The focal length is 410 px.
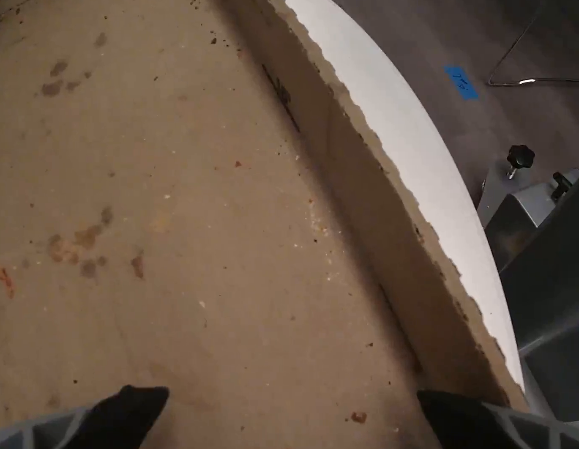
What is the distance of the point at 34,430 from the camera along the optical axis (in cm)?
7.1

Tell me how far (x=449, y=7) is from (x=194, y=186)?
5.235ft

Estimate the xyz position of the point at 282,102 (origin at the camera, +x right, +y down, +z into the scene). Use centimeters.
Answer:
(-0.3, -6.1, 21.0)

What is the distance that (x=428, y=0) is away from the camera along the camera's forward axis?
1.482m

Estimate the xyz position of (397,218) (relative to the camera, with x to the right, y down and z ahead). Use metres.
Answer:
(0.034, -0.002, 0.130)

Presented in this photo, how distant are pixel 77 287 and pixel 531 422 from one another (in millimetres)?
173

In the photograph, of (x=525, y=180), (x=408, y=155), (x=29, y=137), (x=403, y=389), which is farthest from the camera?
(x=525, y=180)

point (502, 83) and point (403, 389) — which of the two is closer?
point (403, 389)

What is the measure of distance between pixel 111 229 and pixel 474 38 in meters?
1.506

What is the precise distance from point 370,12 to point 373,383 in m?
1.568

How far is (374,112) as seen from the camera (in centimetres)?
20.3

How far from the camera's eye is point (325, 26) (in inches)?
9.43

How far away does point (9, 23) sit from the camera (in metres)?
0.288

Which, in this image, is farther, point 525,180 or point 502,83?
point 502,83

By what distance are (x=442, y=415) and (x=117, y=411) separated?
0.268 feet

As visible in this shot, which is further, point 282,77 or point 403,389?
point 282,77

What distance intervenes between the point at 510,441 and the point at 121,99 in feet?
0.765

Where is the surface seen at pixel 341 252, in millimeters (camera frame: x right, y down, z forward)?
(21, 10, 166)

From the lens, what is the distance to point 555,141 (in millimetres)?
1131

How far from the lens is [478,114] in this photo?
119.5 cm

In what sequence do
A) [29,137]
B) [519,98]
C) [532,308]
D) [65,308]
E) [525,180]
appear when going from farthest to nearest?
[519,98], [525,180], [532,308], [29,137], [65,308]

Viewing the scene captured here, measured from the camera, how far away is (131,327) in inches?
6.30

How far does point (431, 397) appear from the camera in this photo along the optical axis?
0.107 m
